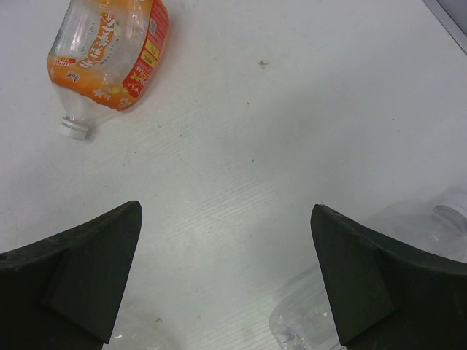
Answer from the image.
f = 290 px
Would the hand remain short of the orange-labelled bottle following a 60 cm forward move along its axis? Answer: No
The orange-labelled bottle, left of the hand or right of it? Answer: I'd say left.
